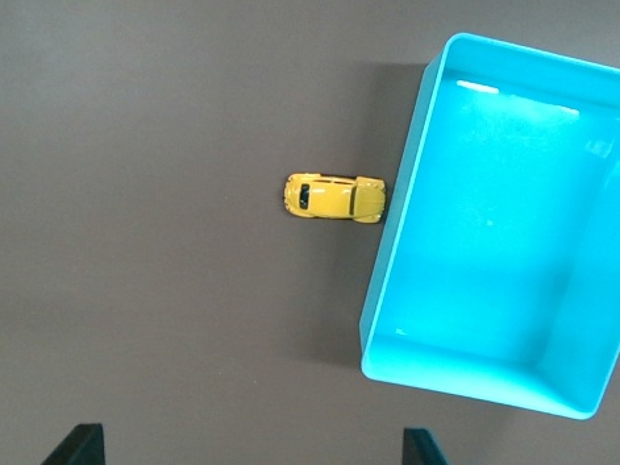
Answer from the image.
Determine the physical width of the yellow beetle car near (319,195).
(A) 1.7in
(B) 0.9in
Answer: A
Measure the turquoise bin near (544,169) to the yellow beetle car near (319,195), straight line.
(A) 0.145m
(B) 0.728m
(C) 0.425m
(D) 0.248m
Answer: D
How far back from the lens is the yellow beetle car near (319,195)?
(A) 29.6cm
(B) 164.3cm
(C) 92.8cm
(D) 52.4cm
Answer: D
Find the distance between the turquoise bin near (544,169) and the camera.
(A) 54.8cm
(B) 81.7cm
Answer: A
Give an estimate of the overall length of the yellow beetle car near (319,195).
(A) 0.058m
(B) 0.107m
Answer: B
